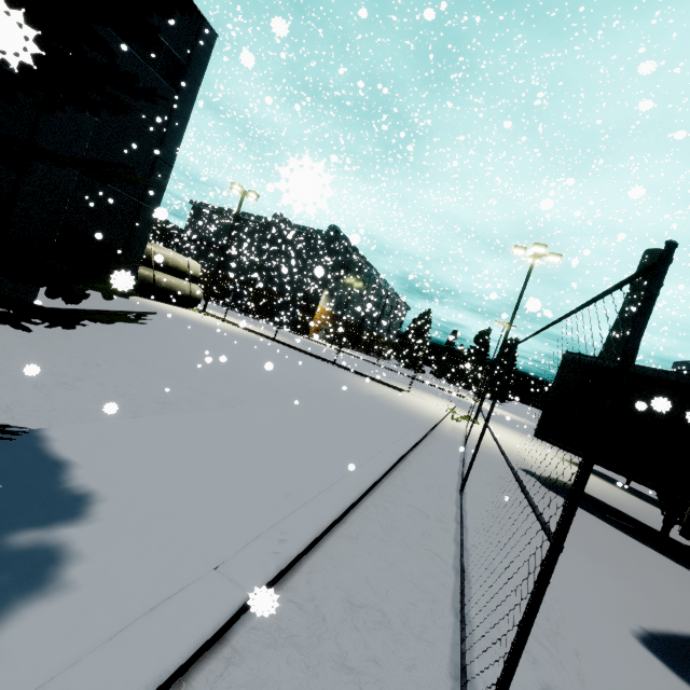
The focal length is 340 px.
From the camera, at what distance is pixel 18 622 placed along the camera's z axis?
175cm

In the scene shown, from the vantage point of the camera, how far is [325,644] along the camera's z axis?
242 centimetres

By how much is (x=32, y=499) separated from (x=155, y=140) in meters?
20.6

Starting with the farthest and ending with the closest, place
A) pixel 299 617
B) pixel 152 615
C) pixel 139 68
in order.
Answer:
pixel 139 68 → pixel 299 617 → pixel 152 615

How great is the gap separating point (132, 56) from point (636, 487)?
31.5 m

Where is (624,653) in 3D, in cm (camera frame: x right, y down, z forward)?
(300, 331, 370)

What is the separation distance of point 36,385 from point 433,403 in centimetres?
1799

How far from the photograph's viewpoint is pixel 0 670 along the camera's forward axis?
1.55 metres

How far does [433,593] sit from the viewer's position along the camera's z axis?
11.0 feet

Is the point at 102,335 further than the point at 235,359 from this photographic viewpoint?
No

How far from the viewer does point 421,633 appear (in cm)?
281

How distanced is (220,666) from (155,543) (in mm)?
961

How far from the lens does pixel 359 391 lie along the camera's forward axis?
1519cm

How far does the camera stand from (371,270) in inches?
2493

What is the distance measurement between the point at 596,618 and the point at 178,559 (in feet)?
16.1

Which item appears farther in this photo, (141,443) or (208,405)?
(208,405)

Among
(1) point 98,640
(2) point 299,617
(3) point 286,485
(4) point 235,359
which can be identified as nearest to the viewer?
(1) point 98,640

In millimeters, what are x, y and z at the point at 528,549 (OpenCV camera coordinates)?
(2801, 3114, 5258)

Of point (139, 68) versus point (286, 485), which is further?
point (139, 68)

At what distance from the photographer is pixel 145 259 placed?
2286 cm

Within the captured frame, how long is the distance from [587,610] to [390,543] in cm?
268

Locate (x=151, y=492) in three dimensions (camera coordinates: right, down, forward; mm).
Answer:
(-1758, 1337, 3135)

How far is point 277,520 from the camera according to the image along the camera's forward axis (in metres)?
3.42
